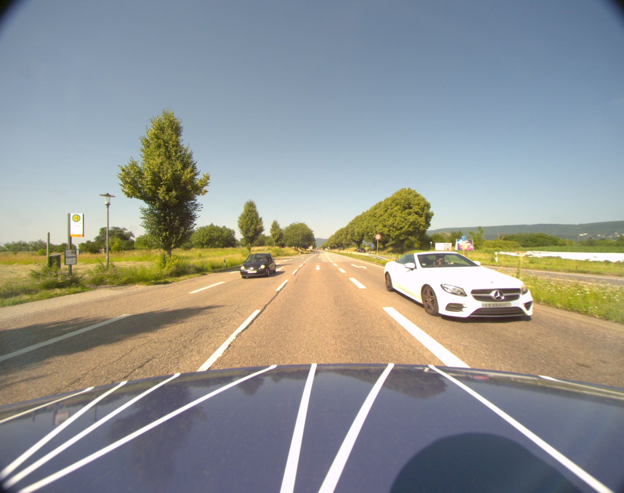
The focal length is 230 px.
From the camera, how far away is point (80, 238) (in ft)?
32.6

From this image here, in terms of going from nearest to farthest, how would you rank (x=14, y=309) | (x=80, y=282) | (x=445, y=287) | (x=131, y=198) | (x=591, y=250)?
(x=445, y=287)
(x=14, y=309)
(x=80, y=282)
(x=131, y=198)
(x=591, y=250)

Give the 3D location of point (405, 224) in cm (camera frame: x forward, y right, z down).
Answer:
(5175, 2149, -488)

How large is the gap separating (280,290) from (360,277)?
204 inches

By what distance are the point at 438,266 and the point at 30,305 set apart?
13541 mm

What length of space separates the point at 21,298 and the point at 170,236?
8096 millimetres

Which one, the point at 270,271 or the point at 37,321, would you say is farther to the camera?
the point at 270,271

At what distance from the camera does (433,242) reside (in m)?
64.2

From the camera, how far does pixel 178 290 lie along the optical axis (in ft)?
34.2

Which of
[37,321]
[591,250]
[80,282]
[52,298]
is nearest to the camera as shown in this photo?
[37,321]

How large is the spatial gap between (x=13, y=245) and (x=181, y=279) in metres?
101

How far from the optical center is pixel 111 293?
10108 mm

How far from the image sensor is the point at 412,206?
53400mm

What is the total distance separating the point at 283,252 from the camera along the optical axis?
199 ft

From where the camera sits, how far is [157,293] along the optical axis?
991 centimetres

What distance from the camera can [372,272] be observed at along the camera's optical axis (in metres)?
14.4

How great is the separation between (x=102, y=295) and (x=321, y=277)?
9964 millimetres

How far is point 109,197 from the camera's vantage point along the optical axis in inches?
494

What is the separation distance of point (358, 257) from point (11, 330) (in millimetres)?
31177

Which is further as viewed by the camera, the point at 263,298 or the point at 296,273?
the point at 296,273

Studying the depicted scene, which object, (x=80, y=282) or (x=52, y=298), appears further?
(x=80, y=282)

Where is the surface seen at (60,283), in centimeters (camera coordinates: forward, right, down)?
(948, -1028, 154)

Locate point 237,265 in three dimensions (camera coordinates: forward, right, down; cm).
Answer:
(2795, -909, 236)
